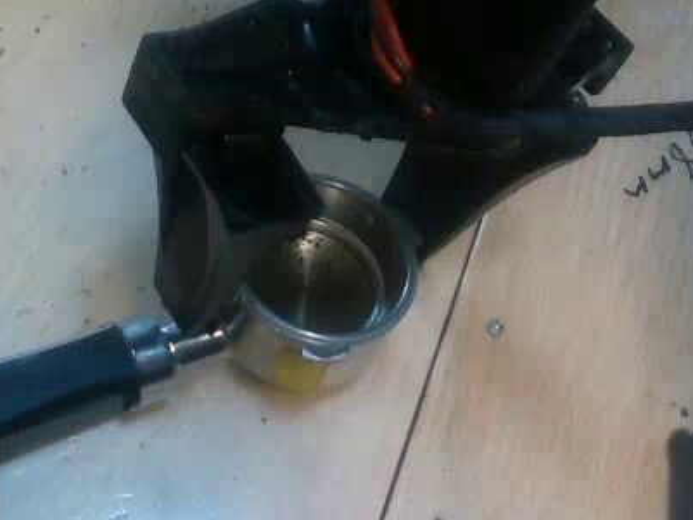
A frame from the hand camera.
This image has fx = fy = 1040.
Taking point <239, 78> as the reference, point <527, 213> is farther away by 15 cm.
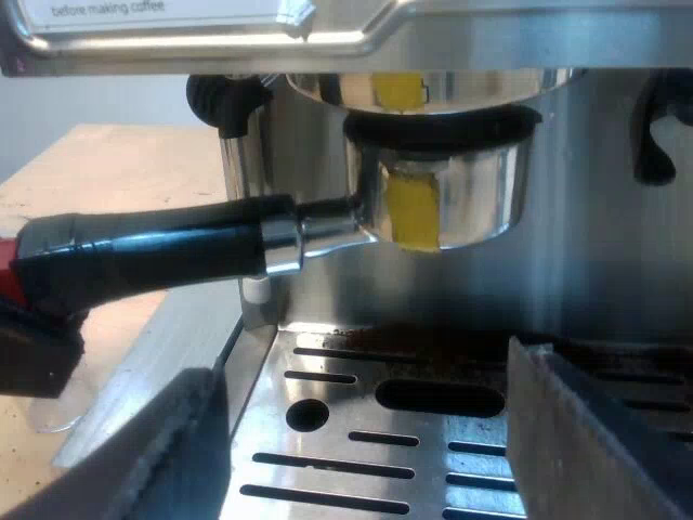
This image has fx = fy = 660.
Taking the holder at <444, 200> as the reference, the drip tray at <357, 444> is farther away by 8 cm.
